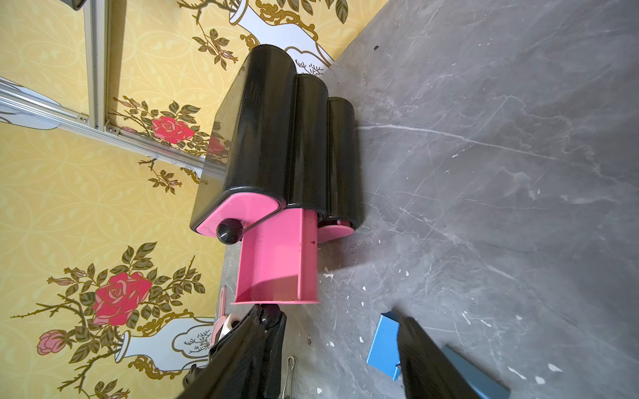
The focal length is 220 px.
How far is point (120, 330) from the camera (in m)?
0.591
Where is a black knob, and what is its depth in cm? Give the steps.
Pixel: (229, 230)
Endpoints: (229, 218), (229, 244)
Span in the image = 244 - 218 = 26 px
Actual span ≈ 3.1 cm
Depth = focal length · actual span / span in the image = 220 · 3.1 / 26 = 26.2 cm
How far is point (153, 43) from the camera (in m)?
0.503
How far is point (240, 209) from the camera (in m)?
0.255
